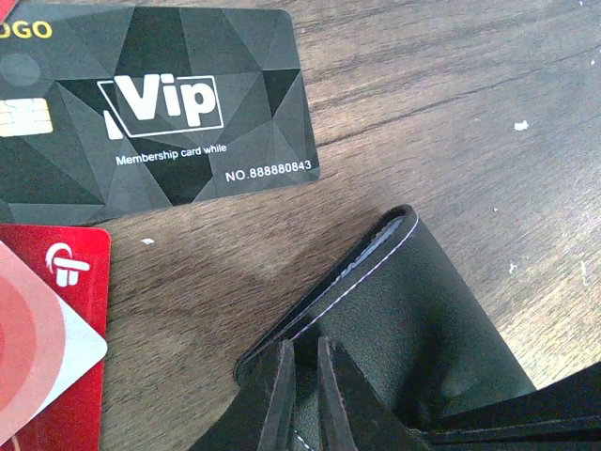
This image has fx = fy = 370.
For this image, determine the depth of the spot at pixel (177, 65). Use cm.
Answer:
10.0 cm.
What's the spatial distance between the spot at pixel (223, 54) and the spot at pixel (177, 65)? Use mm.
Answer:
14 mm.
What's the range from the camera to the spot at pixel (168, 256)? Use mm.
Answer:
100 mm.
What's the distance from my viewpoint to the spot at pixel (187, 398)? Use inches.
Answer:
4.0 in.
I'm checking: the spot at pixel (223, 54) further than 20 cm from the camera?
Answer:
No.
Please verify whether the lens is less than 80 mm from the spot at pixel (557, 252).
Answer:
No.
